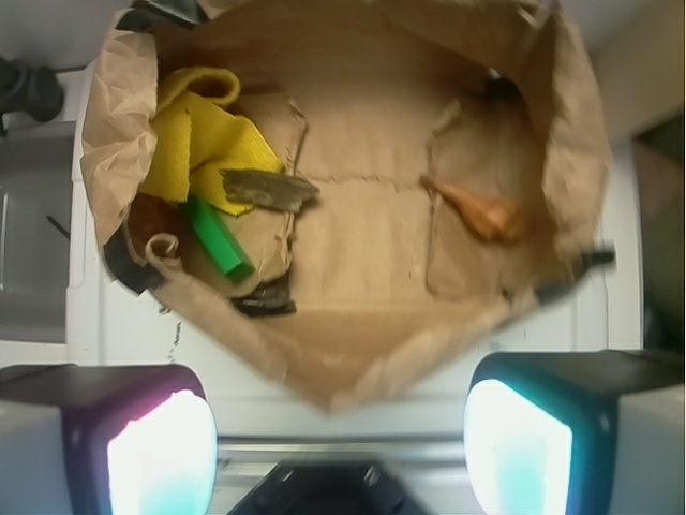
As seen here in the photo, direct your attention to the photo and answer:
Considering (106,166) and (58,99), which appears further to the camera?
(58,99)

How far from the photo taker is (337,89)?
0.27 m

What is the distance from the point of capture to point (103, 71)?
15.2cm

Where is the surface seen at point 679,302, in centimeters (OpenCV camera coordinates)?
(39.0, 4.3, 34.9)

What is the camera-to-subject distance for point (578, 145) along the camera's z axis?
0.16m

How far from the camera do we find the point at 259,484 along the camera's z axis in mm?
246

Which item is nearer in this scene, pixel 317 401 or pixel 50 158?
pixel 317 401

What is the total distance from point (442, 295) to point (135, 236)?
0.20m

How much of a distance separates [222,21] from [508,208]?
21.8 cm

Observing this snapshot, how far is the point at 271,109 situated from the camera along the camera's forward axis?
0.842 feet

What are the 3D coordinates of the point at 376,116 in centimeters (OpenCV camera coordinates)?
(3.9, -11.2, 26.8)

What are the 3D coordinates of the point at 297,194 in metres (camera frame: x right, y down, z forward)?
(-0.020, -0.047, 0.243)

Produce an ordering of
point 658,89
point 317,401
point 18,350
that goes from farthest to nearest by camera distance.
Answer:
point 18,350
point 658,89
point 317,401

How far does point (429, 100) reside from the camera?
0.877 ft

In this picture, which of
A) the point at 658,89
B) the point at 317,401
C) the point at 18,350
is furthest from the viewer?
the point at 18,350

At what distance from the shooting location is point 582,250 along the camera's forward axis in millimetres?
144

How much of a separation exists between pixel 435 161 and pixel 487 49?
8.3cm

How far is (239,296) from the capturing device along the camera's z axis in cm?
24.6

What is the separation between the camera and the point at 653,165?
35.5 cm

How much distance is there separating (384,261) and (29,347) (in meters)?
0.30

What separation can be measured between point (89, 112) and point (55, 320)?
0.649ft

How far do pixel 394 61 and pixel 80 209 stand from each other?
10.42 inches
